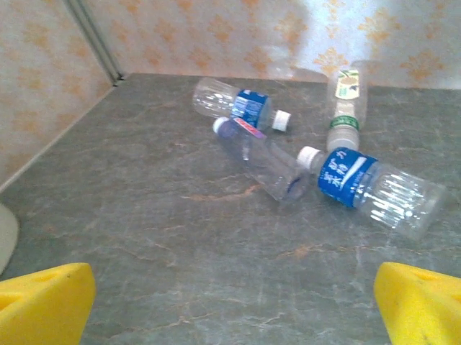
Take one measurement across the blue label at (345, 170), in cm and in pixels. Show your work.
True span ≈ 5.8 cm
Opposite edges: (332, 197), (355, 151)
Apparent span = √((355 - 332)² + (197 - 151)²) = 51 px
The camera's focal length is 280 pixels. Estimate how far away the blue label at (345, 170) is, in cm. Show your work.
Depth = focal length · true span / apparent span = 280 · 5.8 / 51 = 31.8 cm
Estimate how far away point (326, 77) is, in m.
0.53
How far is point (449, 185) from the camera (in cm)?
33.9
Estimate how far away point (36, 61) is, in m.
0.61
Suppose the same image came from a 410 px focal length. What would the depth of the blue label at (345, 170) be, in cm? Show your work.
Depth = focal length · true span / apparent span = 410 · 5.8 / 51 = 46.6 cm
